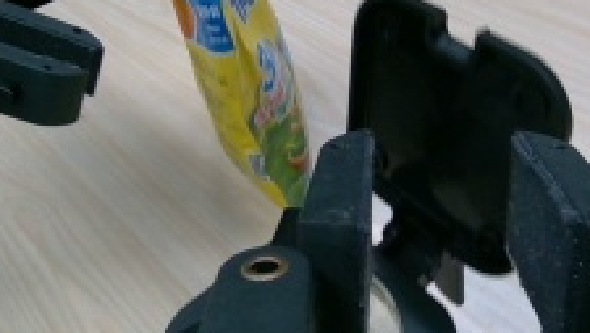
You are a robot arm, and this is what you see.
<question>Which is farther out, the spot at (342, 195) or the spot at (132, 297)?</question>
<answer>the spot at (132, 297)</answer>
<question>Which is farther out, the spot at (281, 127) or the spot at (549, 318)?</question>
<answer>the spot at (281, 127)</answer>
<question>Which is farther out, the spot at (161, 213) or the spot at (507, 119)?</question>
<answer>the spot at (161, 213)</answer>
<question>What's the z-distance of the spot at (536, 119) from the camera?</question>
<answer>0.119 metres</answer>
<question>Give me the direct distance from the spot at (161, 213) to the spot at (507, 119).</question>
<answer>0.237 metres</answer>
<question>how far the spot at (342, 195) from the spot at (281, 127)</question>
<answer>0.199 metres</answer>
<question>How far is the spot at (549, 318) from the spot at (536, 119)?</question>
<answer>0.056 metres</answer>
